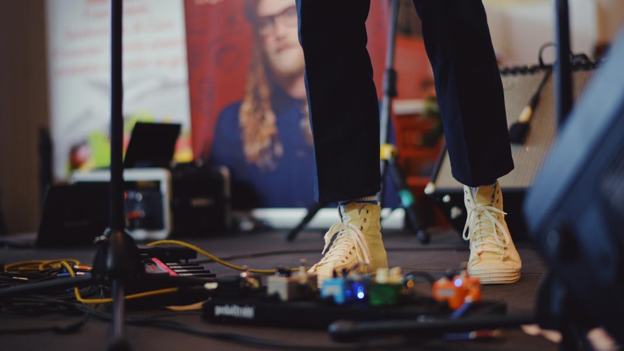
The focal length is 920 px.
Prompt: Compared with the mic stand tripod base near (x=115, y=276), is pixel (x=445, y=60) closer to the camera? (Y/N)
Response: N

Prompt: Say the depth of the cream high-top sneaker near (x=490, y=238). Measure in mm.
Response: 1825 mm

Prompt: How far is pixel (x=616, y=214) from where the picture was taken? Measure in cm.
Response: 125 cm

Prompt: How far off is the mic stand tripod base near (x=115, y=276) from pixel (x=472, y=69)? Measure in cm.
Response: 79 cm

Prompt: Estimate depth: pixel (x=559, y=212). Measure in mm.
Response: 1290 mm

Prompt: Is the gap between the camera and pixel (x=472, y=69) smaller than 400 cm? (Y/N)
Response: Y

